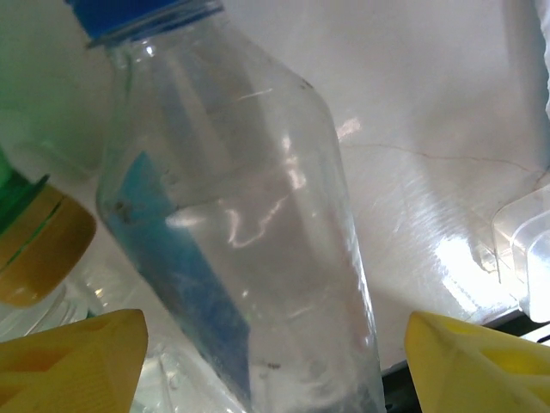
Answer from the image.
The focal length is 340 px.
| depth offset the spot at pixel column 74, row 308 relative to the spot at pixel column 76, row 235 | 1.9 inches |
| the spot at pixel column 258, row 262 or the gold cap at column 30, row 232 nearer camera | The gold cap at column 30, row 232 |
| the spot at pixel column 146, row 189 distance from viewpoint | 4.0 inches |
